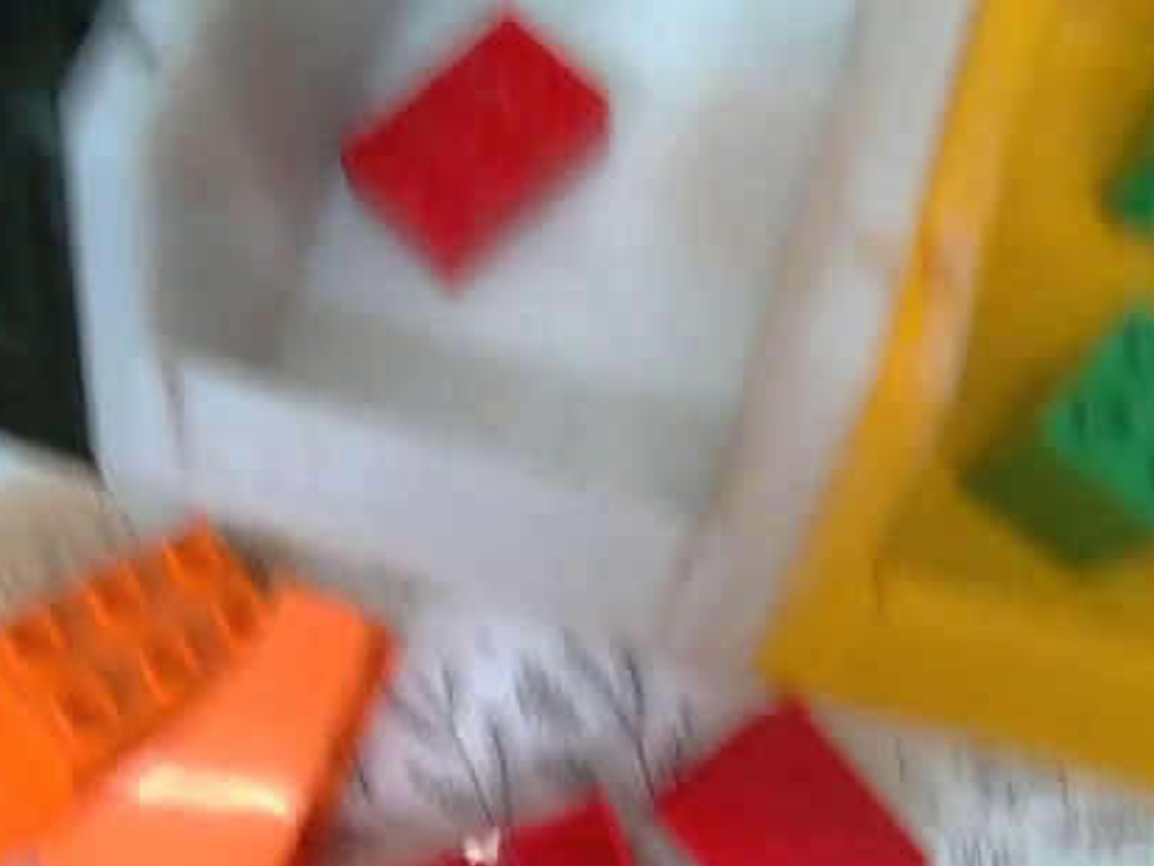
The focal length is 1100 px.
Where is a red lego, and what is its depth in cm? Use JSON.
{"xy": [504, 121], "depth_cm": 21.8}
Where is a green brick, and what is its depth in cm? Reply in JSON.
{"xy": [1124, 462], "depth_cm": 18.2}
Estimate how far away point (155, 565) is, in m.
0.199
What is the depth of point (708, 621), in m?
0.183
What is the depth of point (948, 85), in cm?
15.6
